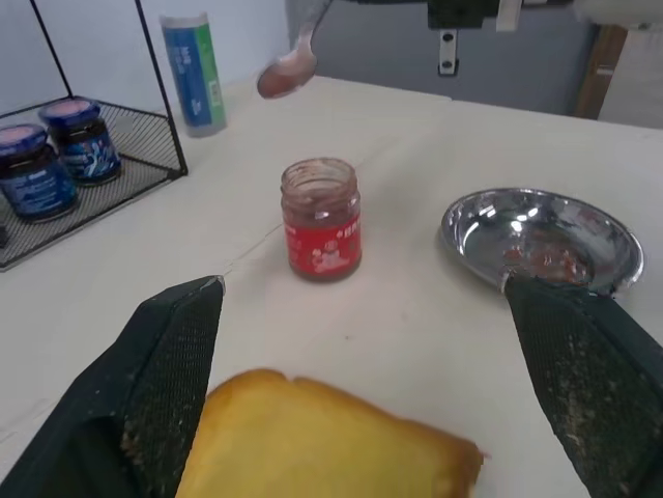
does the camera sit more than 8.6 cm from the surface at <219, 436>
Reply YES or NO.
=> YES.
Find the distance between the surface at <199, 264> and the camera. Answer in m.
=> 0.34 m.
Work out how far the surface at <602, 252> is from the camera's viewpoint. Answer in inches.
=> 12 in.
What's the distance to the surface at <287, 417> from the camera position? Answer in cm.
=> 20 cm.
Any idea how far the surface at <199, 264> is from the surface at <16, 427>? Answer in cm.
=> 16 cm.
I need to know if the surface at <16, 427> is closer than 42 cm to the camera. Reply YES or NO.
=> YES.
